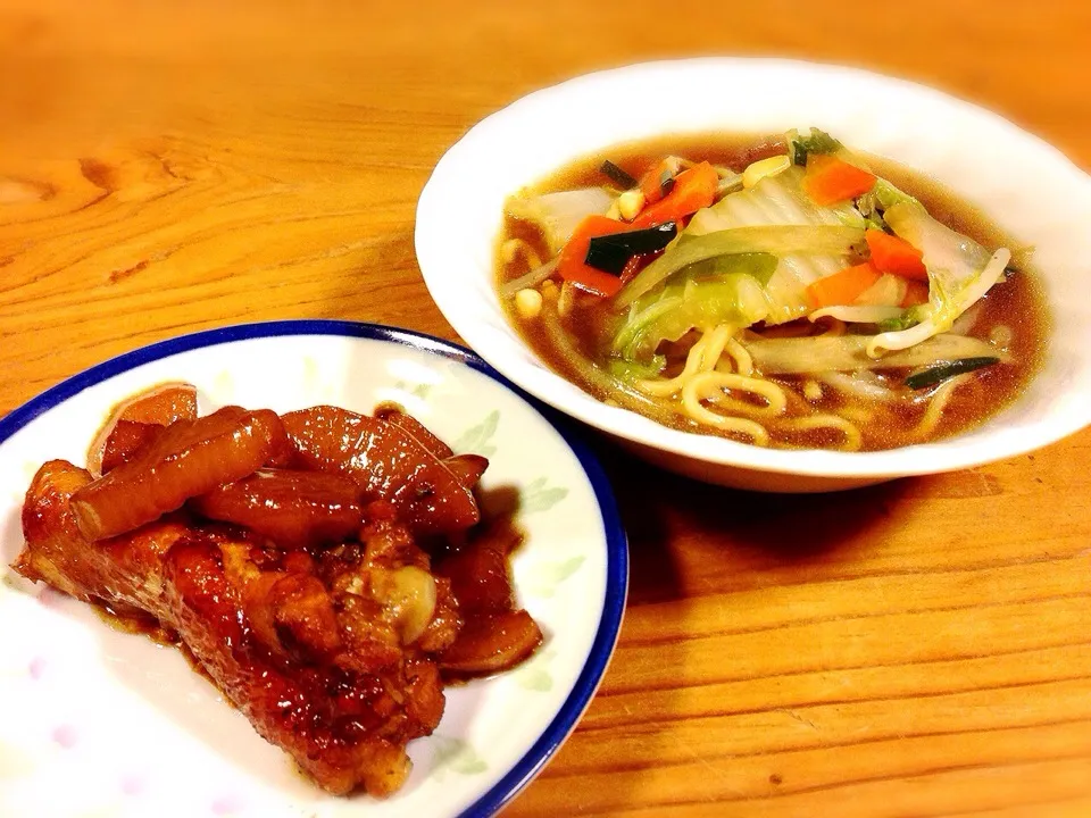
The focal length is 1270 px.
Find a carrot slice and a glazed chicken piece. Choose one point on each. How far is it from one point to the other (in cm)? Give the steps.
Carrot slice: pixel (580, 256), depth ~ 38.6 cm
Glazed chicken piece: pixel (274, 625), depth ~ 28.6 cm
Difference in the image plane ~ 11.9 cm
Depth difference = 38.6 - 28.6 = 10.0 cm
Distance = sqrt(difference in the image plane**2 + depth difference**2) = sqrt(11.9**2 + 10.0**2) = 15.5 cm
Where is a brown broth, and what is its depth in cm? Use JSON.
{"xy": [891, 416], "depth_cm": 35.6}
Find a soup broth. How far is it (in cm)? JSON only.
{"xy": [736, 349], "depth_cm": 36.7}
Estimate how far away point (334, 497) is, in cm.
30.6
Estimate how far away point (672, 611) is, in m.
0.34
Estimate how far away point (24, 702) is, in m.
0.30
